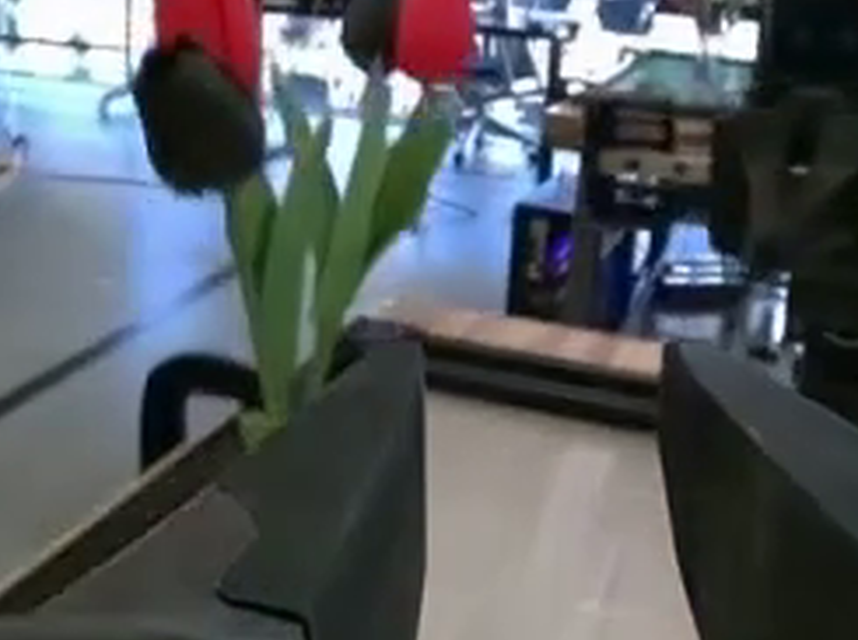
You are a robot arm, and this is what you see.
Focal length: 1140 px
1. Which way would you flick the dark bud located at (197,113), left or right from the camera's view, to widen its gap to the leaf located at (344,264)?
Left.
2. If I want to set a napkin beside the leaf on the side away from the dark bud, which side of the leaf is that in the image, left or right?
Right.
